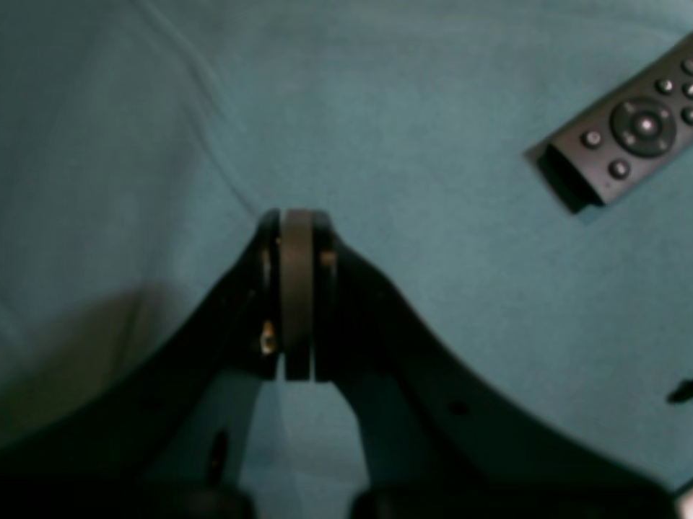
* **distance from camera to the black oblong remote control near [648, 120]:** 198 mm
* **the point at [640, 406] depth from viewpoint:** 192 mm
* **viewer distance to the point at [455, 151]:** 200 mm
